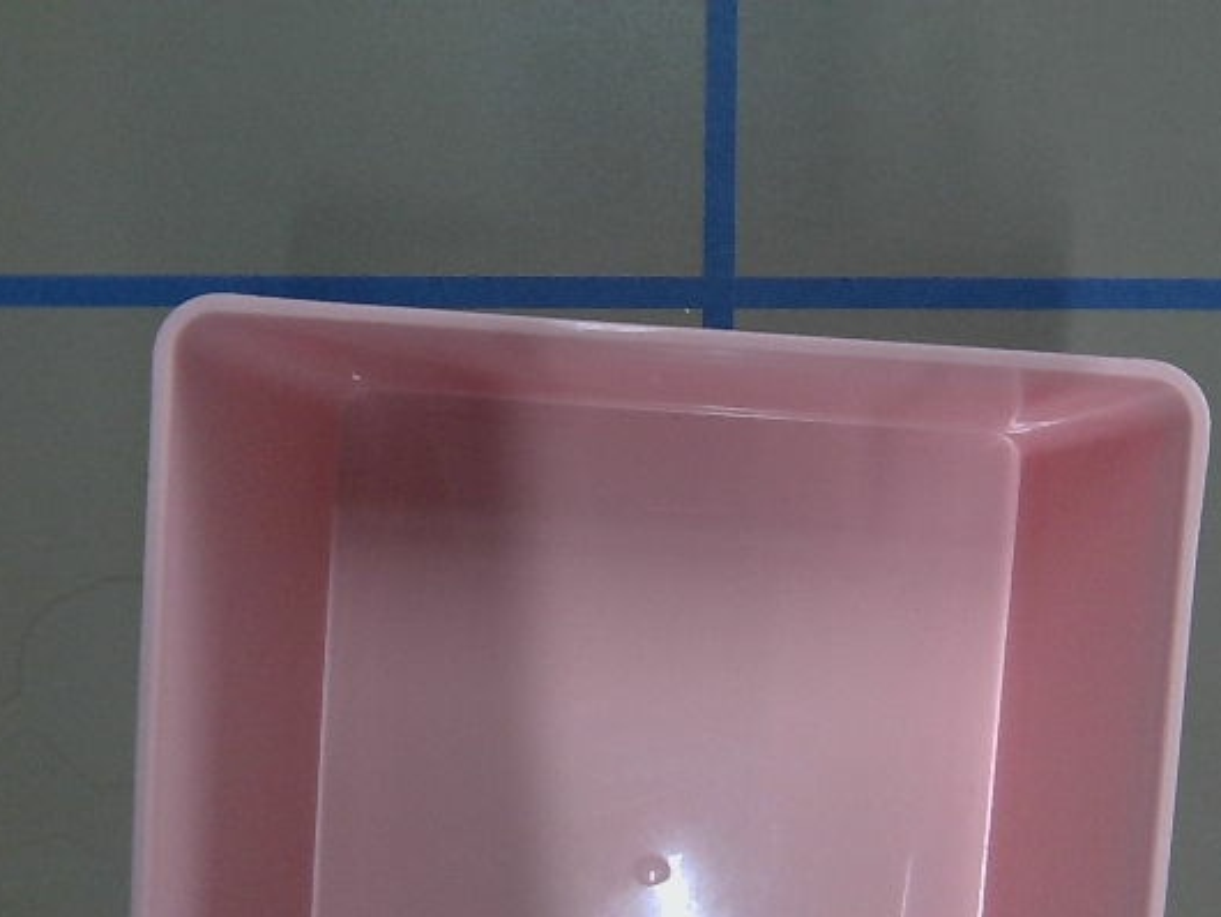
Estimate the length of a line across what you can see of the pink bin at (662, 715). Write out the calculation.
Physical span ≈ 24.6 cm
Edges: (142, 699), (1176, 745)
Span in pixels = √((1176 - 142)² + (745 - 699)²) = 1035 px
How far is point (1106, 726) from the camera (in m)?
0.282
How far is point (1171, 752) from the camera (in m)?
0.255
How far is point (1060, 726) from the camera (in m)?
0.309
